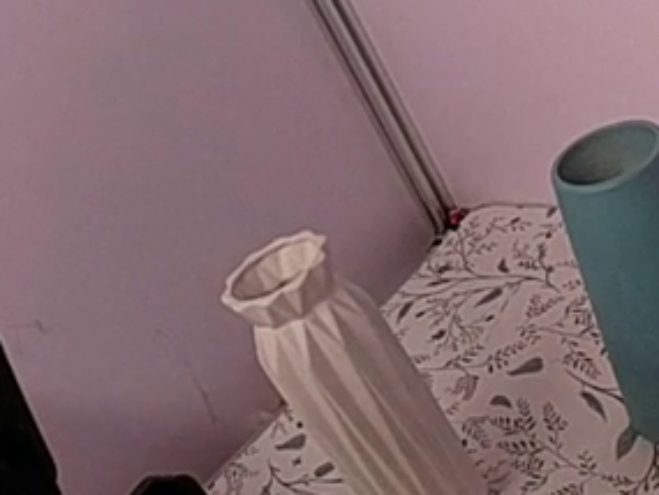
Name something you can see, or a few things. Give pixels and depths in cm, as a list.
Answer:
- white ribbed vase [350, 385]: 46.0 cm
- teal vase [655, 285]: 42.2 cm

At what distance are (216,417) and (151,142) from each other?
0.287 metres

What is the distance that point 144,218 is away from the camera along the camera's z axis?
2.415ft

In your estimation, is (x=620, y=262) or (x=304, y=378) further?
(x=304, y=378)

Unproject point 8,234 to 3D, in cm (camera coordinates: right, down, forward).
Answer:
(-28.3, -0.7, 65.9)

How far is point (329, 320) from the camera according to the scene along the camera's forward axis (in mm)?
449

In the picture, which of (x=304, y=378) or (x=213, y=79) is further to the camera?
(x=213, y=79)

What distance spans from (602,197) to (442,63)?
1.380 feet

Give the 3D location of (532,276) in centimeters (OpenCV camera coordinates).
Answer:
(19.3, 2.9, 73.5)

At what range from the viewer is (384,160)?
90.5 cm

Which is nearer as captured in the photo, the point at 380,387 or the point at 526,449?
the point at 380,387

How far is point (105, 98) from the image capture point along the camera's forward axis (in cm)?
70.3

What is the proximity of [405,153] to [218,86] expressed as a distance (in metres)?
0.246

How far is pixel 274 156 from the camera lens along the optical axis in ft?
2.678

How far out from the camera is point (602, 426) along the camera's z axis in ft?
1.791

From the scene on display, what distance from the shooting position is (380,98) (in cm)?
87.4

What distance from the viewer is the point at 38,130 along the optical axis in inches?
26.26

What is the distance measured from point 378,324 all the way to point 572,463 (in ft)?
0.629
